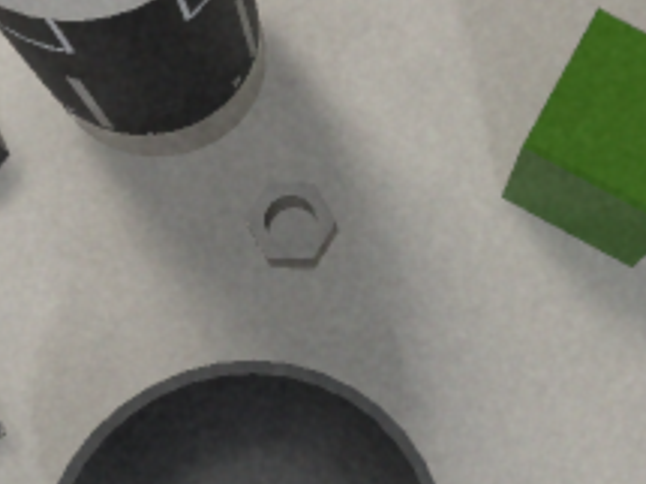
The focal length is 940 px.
I'd like the distance from the camera to the block at (623, 139). Measure in m. A rough figure will do.

0.20 meters

Please report the distance between the lens and the nut at (286, 199). Measure in m. A rough figure will do.

0.24 meters

How far does point (605, 431) lie from the point of view of this shot (m)? A rough figure will do.

0.22 meters

Measure the nut at (286, 199) to point (67, 452), straight line. Measure in m. A rough figure will do.

0.08 meters

At what distance from the camera does point (527, 353) appear (m)? A rough figure will do.

0.23 meters

What's the length of the vector from point (605, 431) to the block at (623, 139) (m)? A rough figure will do.

0.07 meters

